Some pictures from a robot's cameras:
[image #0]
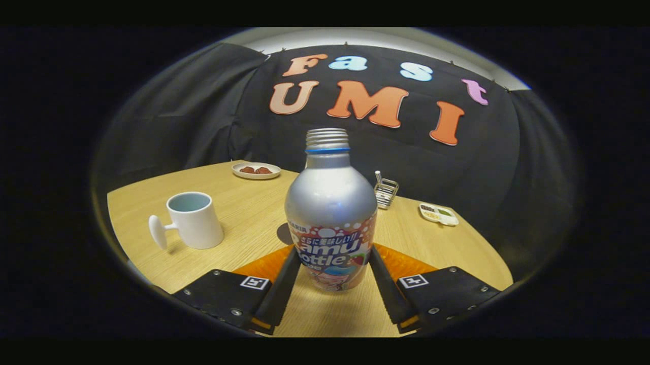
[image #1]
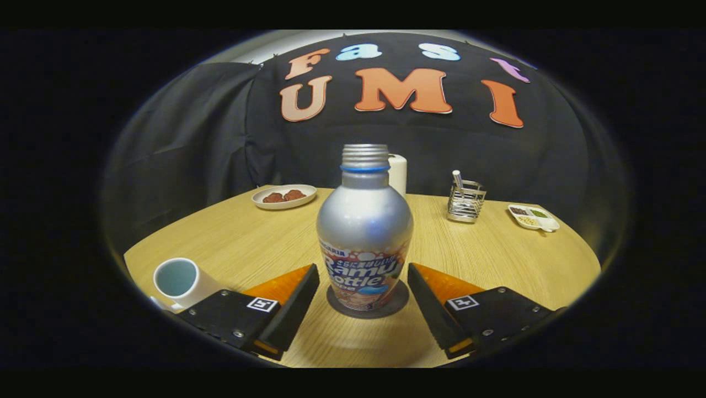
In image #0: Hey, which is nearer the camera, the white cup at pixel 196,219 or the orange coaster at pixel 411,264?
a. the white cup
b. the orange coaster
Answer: b
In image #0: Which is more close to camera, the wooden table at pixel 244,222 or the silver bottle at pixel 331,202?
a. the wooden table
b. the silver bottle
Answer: b
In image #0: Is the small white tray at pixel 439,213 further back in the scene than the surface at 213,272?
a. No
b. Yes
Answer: b
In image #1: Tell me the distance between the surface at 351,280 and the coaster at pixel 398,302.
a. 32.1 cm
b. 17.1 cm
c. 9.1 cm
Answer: c
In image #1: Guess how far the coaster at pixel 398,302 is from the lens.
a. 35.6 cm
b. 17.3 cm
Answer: b
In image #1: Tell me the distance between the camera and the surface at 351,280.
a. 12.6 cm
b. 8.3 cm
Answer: a
